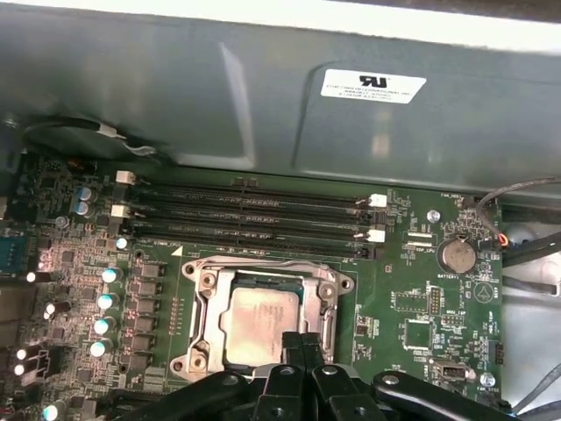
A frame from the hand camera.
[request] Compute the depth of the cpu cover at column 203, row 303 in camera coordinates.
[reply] Approximately 20.1 cm
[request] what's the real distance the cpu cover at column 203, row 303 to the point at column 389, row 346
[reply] Approximately 11.2 cm
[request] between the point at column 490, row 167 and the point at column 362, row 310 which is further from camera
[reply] The point at column 362, row 310
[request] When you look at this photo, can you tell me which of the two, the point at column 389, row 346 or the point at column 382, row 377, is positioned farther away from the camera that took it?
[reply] The point at column 389, row 346
